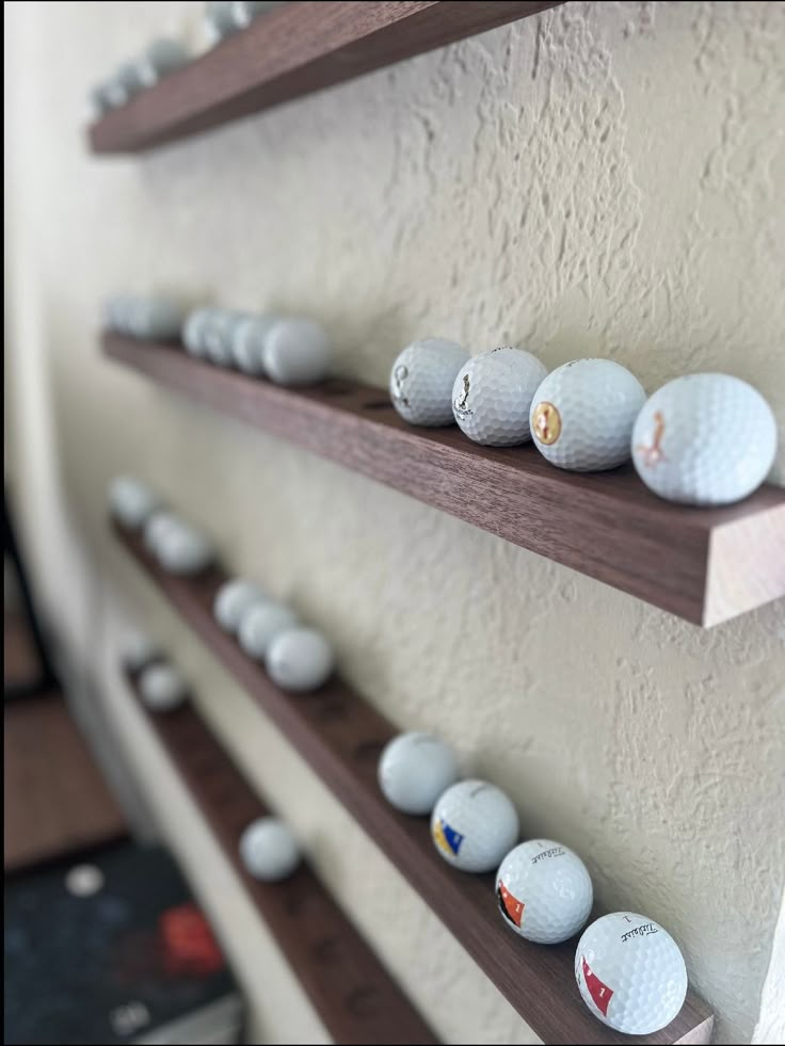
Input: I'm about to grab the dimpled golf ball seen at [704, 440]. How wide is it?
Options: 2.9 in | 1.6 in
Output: 1.6 in
